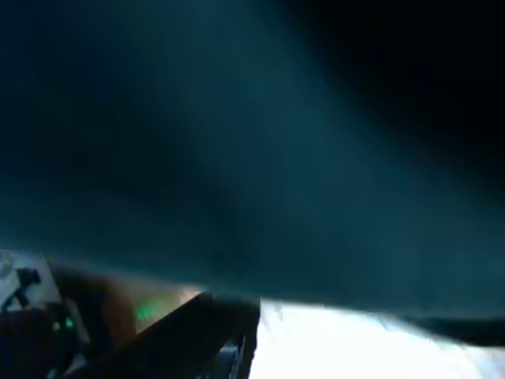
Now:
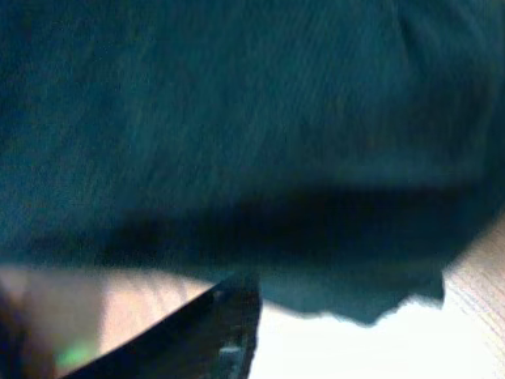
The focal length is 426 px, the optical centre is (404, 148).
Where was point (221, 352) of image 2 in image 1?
on the gripper
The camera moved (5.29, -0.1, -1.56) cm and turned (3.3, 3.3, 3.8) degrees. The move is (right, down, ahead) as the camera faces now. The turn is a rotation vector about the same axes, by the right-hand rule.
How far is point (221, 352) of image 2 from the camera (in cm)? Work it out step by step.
In image 1: it moves with the camera, so can't triangulate
Estimated depth ~ 7.7 cm
